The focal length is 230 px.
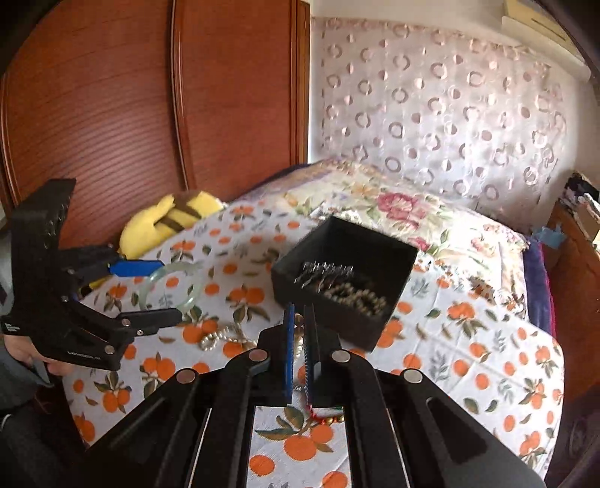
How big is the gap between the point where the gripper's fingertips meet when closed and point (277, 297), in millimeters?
134

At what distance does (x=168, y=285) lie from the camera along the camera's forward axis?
0.938 feet

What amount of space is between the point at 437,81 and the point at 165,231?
2.047 metres

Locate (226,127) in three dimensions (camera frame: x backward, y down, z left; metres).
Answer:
(-0.869, -0.551, 0.319)

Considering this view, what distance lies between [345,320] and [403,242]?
12.6 centimetres

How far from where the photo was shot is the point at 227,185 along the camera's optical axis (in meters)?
1.021

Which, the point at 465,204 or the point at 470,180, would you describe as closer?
the point at 470,180

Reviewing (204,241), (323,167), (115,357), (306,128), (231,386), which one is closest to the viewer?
(231,386)

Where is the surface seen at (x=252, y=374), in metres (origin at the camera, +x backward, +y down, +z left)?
(-0.069, 0.041, 0.016)

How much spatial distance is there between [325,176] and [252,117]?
0.499 meters

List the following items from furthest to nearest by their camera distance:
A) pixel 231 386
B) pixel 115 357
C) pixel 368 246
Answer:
pixel 368 246 → pixel 115 357 → pixel 231 386

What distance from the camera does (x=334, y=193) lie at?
3.580 ft

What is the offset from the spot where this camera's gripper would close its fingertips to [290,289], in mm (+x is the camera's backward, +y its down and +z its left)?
(-101, -1, 9)

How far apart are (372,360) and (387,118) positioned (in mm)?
2038

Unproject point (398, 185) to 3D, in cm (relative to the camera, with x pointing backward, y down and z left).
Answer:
(-122.0, -39.5, -57.9)

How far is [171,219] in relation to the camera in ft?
1.854

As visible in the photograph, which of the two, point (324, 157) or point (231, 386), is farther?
point (324, 157)

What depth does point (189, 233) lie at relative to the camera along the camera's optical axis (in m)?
0.385

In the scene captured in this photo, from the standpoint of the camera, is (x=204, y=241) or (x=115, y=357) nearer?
(x=115, y=357)

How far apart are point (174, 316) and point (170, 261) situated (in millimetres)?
199

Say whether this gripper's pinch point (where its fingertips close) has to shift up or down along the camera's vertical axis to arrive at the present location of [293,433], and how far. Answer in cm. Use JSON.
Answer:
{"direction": "down", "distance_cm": 11.7}

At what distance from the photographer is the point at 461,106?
1.193 m

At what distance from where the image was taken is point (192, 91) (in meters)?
0.654

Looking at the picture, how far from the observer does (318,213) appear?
944 millimetres

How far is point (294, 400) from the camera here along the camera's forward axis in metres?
0.178

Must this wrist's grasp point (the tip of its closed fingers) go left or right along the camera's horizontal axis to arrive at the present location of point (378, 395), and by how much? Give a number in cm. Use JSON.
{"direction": "right", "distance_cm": 2.3}

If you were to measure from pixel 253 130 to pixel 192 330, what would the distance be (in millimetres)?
1034
